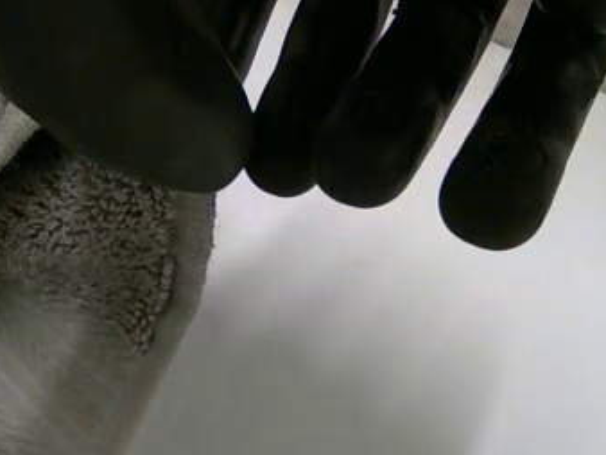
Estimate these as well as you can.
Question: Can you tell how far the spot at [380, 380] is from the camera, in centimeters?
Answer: Estimated at 22 cm.

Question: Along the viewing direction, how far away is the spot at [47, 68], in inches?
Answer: About 3 in from the camera.

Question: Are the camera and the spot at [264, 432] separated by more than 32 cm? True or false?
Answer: false

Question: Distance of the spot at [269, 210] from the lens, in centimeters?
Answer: Estimated at 28 cm.

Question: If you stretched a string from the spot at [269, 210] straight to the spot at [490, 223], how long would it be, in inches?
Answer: approx 7 in

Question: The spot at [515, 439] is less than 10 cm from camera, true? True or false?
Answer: false

